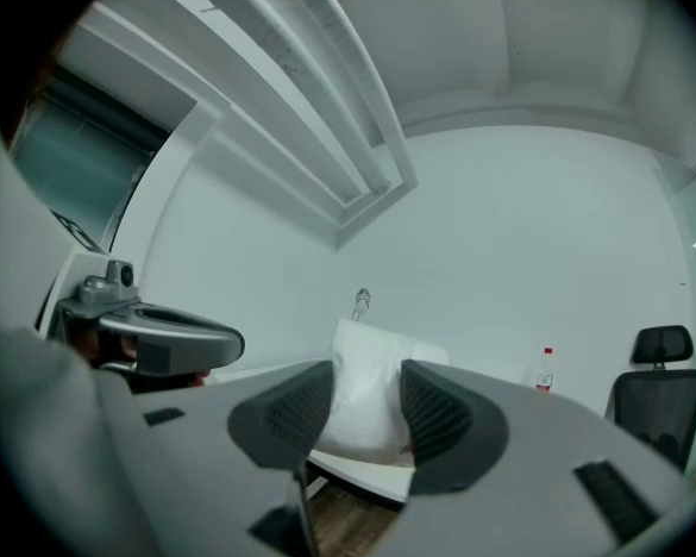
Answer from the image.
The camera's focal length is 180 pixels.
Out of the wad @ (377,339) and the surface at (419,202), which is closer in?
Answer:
the wad @ (377,339)
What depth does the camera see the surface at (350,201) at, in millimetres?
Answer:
1270 millimetres
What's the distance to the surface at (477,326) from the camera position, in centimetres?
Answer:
67.2 centimetres
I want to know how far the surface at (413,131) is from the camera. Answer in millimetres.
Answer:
1300 millimetres
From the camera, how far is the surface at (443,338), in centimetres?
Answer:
74.3 centimetres
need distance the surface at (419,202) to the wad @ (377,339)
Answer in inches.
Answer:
41.4 inches
